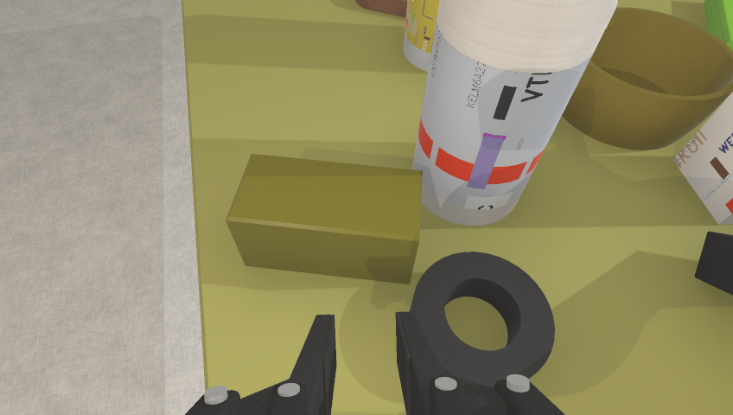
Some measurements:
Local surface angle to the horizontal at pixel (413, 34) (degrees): 90
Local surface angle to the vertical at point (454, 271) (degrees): 90
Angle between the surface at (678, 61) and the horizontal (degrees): 84
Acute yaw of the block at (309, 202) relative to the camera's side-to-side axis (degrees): 7
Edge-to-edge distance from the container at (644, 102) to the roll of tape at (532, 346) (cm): 12.5
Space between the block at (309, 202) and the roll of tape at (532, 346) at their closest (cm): 0.5
